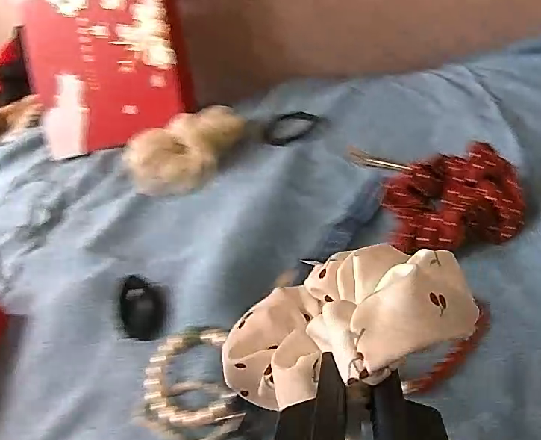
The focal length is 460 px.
- What is the depth value of the spot at (1, 301)?
- 41.4 centimeters
- What's the distance to the spot at (489, 304) from the camera position?
- 23.8 centimeters
- How far is the spot at (27, 341) located from the white patterned scrunchie @ (359, 315)?
- 35.2 centimeters
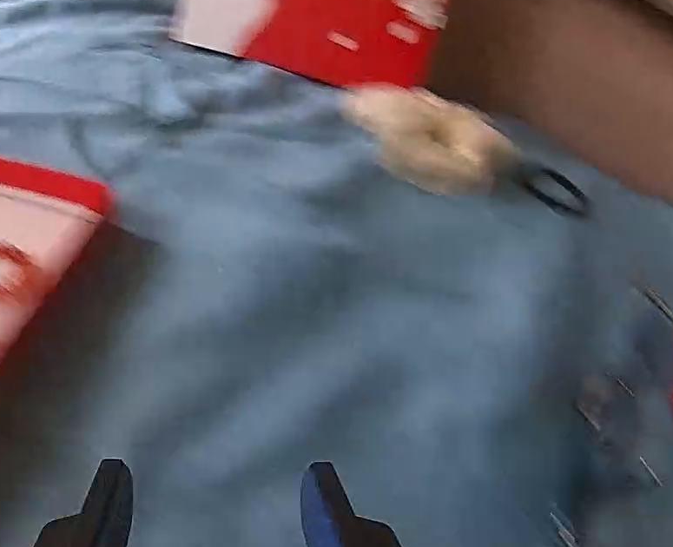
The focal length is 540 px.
- What is the depth value of the box @ (16, 172)?
- 27.4 centimeters
- What's the distance to the fluffy white scrunchie @ (432, 141) from the camera position?
- 37.6 centimeters
- How far is the fluffy white scrunchie @ (432, 141) located from the box @ (16, 172)?
- 28.0 centimeters
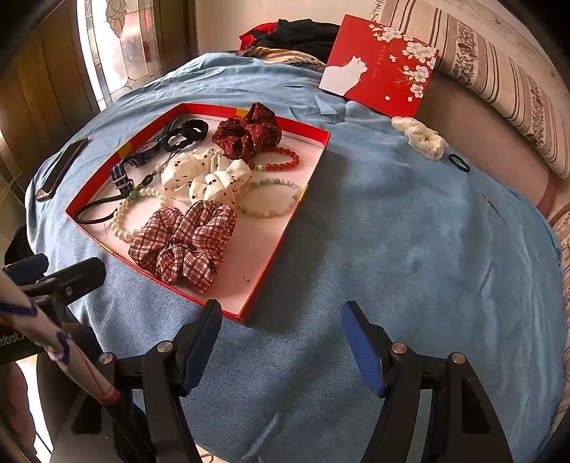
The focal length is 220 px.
- What is the depth value of the dark red scrunchie @ (248, 132)?
- 23.9 centimeters
- What's the distance to the red tray @ (270, 237) from the camera position?
- 20.0 centimeters
- How far is the dark red scrunchie @ (248, 132) located from the red tray @ (270, 237)?
- 14.0 centimeters
